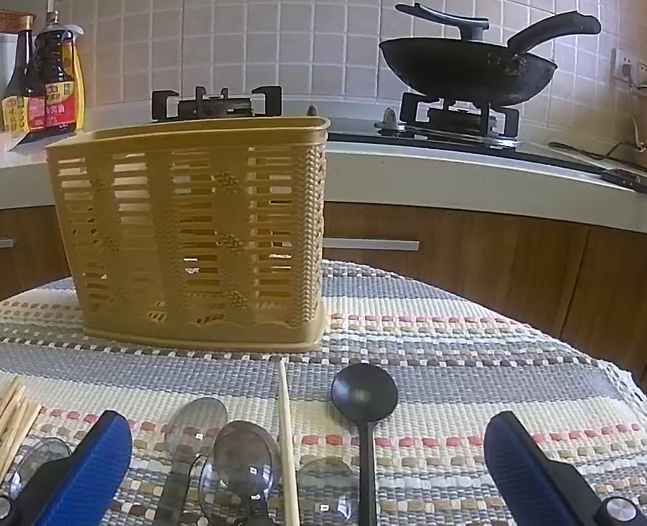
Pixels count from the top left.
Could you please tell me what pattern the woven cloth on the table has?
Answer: Multicoloured stripes
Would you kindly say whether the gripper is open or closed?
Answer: Open
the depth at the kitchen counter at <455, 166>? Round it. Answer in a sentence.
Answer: It's about 0.41 m away.
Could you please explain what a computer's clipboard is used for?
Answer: It temporarily holds copied or cut data so that it can be pasted elsewhere.
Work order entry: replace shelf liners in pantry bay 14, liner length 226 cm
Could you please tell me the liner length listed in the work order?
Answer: 226 cm
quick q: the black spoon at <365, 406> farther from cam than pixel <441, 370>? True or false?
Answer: false
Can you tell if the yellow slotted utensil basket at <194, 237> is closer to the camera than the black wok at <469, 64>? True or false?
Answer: true
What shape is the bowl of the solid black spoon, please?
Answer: Round
